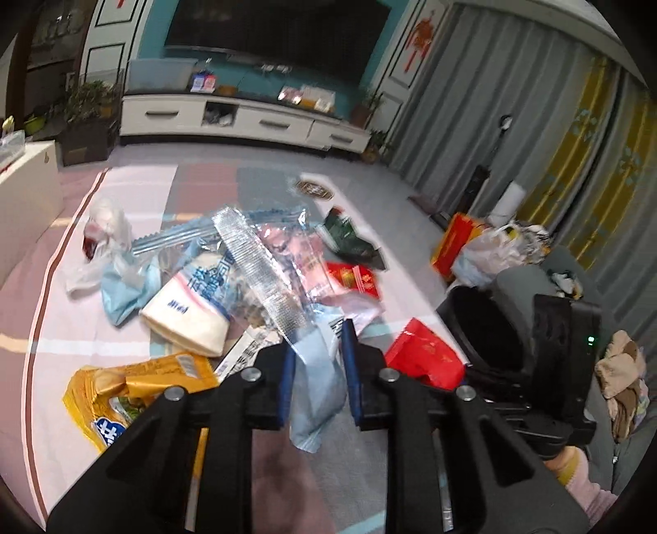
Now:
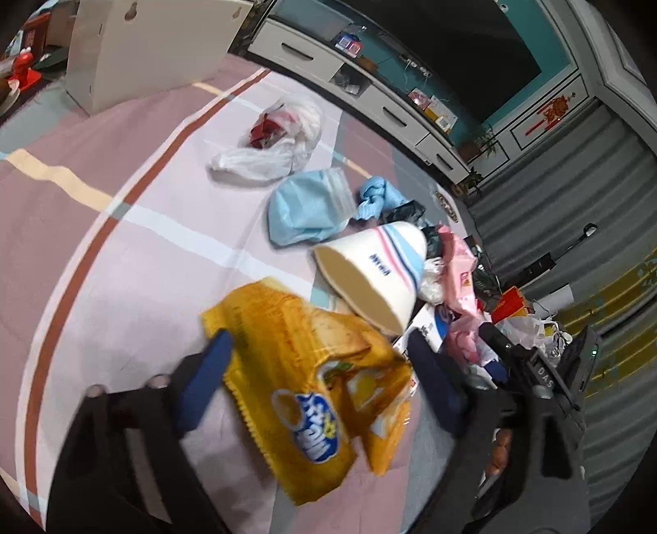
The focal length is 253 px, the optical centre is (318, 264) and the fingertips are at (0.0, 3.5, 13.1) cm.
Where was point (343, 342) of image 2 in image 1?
[105, 382]
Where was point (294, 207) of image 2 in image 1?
[112, 295]
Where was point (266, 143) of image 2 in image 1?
[92, 253]
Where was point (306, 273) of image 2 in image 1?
[142, 336]
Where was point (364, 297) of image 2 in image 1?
[175, 338]
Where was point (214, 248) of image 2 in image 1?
[83, 346]
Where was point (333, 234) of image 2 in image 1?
[150, 296]
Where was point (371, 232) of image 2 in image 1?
[171, 280]
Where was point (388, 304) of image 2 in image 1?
[187, 337]
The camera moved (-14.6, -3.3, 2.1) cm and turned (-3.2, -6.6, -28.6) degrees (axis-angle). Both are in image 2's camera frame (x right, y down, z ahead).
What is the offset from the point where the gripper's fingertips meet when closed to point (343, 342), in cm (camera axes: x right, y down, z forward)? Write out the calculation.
In image 1: (105, 382)
Lens distortion: too large to triangulate
Depth ≈ 9.8 cm
Right of the camera ≈ 1.0 cm
Down from the camera ≈ 3.2 cm
From the fingertips = (right, down, depth) − fingertips = (1.0, 3.2, 9.8) − (0.0, 3.5, 13.1) = (1.0, -0.3, -3.3) cm
Would closing now pinch that exact spot? maybe
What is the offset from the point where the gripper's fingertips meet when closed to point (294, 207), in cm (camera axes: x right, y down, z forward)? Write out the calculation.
In image 1: (112, 295)
Lens distortion: too large to triangulate
Depth ≈ 17.6 cm
Right of the camera = (x − centre x) × depth / focal length = (294 − 318) × 17.6 / 253 = -1.7 cm
Down from the camera = (y − centre y) × depth / focal length = (207 − 264) × 17.6 / 253 = -4.0 cm
From the fingertips = (right, down, depth) − fingertips = (-1.7, -4.0, 17.6) − (0.0, 3.5, 13.1) = (-1.7, -7.5, 4.5) cm
Would closing now pinch that exact spot? no
